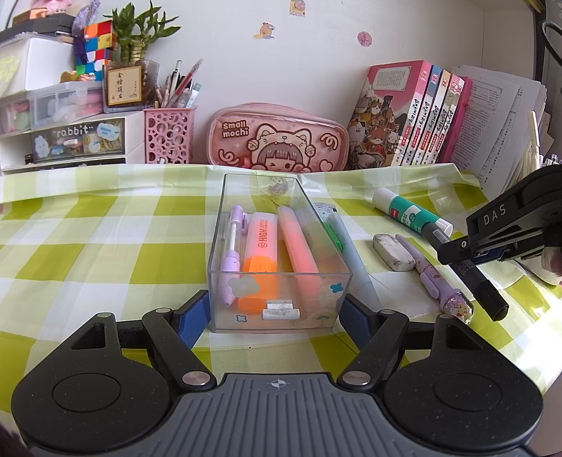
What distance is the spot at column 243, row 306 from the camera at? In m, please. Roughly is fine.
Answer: 0.13 meters
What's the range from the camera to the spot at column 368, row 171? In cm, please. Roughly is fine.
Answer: 37 centimeters
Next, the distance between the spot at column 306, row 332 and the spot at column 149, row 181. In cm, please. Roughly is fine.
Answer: 26 centimeters
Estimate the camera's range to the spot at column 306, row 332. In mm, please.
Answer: 151 millimeters
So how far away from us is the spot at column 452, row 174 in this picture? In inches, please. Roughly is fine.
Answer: 15 inches
